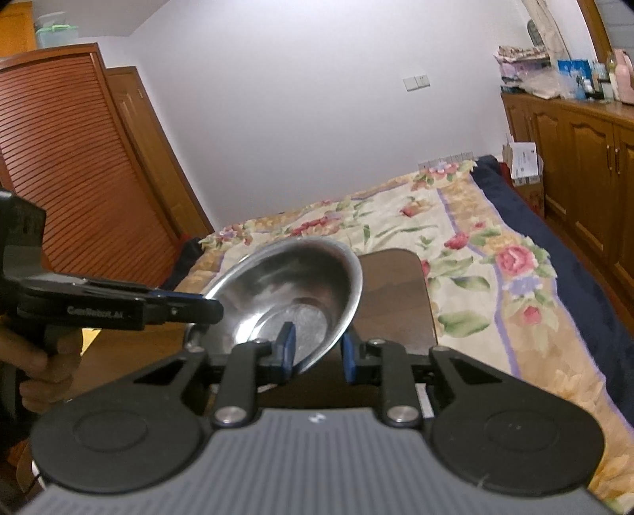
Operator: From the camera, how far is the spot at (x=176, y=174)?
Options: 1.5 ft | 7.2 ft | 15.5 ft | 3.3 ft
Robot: 7.2 ft
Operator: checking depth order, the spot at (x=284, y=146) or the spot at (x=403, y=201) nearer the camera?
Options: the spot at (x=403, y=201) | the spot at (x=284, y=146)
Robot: the spot at (x=403, y=201)
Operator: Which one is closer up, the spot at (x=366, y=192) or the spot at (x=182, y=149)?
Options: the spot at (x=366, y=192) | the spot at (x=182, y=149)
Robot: the spot at (x=366, y=192)
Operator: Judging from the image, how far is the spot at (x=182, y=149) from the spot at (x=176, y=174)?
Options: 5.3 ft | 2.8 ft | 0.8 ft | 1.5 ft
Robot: 0.8 ft
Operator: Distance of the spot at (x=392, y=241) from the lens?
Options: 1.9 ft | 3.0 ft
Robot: 3.0 ft
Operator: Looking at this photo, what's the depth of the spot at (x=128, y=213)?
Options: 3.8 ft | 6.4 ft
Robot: 3.8 ft
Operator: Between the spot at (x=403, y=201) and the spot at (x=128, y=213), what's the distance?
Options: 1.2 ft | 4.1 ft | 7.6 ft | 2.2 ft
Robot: 4.1 ft
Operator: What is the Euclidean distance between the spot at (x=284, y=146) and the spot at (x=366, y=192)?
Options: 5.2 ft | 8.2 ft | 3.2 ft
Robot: 3.2 ft
